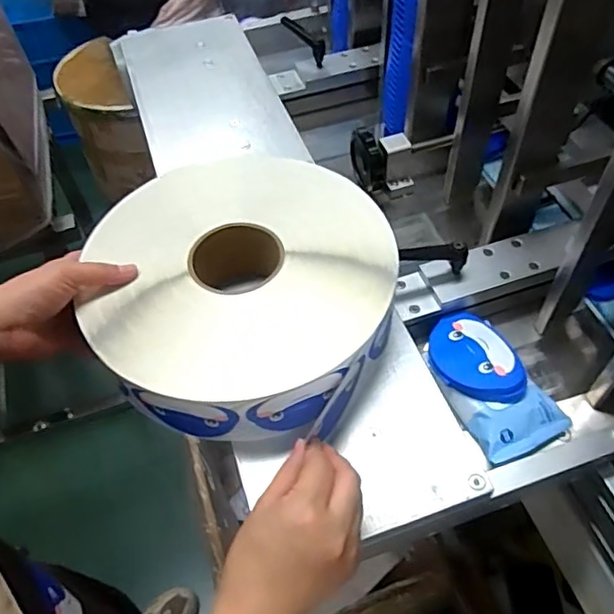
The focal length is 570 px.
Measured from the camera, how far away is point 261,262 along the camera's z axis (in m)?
0.487

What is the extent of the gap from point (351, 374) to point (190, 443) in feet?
2.375

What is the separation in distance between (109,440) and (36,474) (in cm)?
19.3

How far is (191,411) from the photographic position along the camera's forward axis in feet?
1.398

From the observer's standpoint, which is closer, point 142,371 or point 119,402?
point 142,371

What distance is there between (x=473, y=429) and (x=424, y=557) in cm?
65.4

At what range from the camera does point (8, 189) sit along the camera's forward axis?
2.951 feet

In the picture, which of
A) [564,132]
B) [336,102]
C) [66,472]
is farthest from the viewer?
[66,472]

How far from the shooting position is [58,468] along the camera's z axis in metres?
1.472

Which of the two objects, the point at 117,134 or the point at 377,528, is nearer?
the point at 377,528

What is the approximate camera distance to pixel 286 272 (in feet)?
1.565

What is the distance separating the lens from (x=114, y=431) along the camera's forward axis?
1.505m

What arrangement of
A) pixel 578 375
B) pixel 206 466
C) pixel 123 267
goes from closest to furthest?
pixel 123 267, pixel 578 375, pixel 206 466

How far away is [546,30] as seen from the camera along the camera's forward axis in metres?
0.436

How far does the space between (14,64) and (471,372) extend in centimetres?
94.6

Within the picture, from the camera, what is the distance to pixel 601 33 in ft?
1.801

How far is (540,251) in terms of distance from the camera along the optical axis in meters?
0.561

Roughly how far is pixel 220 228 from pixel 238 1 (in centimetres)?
123.7

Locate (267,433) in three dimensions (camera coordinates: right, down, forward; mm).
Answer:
(-32, 101, 456)

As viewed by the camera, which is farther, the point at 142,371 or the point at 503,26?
the point at 503,26

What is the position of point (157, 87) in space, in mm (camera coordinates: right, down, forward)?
(-200, -292, 760)

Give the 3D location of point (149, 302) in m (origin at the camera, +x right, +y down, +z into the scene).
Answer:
(-0.126, -0.003, 0.456)

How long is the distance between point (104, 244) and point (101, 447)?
3.714 feet
